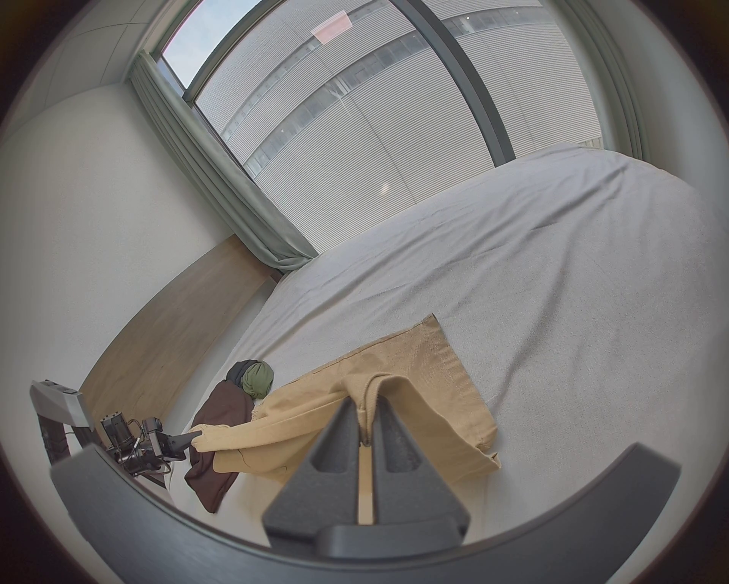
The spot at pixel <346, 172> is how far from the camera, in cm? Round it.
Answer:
It's roughly 103 centimeters from the lens.
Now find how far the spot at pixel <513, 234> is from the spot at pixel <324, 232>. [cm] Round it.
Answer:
They're about 112 centimeters apart.
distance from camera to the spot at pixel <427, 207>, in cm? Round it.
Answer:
The depth is 84 centimeters.
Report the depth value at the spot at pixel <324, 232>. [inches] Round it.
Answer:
50 inches from the camera.
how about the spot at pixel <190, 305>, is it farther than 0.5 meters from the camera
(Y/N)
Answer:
Y
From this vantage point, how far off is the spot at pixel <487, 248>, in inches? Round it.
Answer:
The spot at pixel <487, 248> sits about 16 inches away.
